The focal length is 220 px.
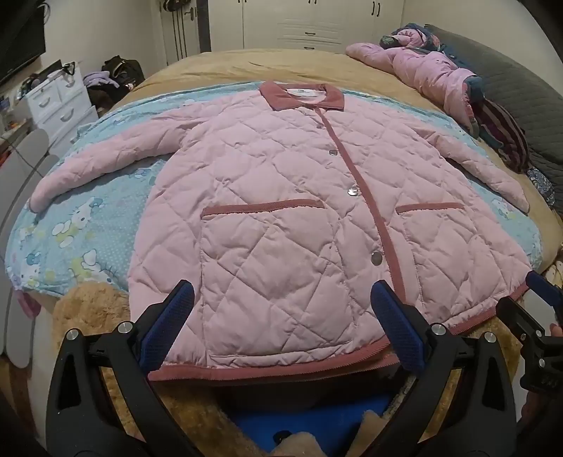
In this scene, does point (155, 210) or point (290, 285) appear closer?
point (290, 285)

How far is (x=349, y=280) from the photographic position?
0.208 m

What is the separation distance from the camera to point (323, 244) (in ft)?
0.726

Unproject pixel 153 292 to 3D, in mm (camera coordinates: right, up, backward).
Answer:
(-127, -68, -182)

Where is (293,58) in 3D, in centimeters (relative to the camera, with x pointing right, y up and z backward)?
(7.3, 98.8, -101.8)

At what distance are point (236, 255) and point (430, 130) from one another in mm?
503

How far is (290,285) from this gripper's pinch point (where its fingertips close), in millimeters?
75

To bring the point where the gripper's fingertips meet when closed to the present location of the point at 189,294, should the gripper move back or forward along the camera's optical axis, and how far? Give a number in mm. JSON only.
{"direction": "back", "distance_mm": 28}

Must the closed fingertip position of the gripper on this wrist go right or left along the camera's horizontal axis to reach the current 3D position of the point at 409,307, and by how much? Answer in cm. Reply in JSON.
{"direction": "right", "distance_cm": 5.7}

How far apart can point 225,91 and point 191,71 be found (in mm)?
498

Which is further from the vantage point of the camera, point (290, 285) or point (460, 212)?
point (460, 212)

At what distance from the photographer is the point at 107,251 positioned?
230 mm

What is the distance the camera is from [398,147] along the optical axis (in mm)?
369

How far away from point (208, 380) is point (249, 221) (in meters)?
0.174

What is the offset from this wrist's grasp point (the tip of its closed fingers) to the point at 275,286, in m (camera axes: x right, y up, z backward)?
(-0.006, -0.024, -0.070)

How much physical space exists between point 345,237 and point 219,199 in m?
0.152

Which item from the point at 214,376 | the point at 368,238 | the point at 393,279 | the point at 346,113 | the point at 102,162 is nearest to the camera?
the point at 214,376

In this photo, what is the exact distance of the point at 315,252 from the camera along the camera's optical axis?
0.216 metres

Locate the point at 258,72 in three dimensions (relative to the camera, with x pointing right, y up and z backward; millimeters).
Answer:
(-95, 623, -732)

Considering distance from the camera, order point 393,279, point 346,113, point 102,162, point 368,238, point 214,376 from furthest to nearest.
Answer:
point 346,113 > point 102,162 > point 368,238 > point 393,279 > point 214,376

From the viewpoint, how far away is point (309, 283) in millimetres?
202

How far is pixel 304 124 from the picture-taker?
0.406 meters

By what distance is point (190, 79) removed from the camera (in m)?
0.709

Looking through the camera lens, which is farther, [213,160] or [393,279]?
[213,160]

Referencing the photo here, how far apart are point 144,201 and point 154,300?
17.6cm

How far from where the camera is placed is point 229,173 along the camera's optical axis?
0.286 m

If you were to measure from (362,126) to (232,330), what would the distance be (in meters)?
0.452
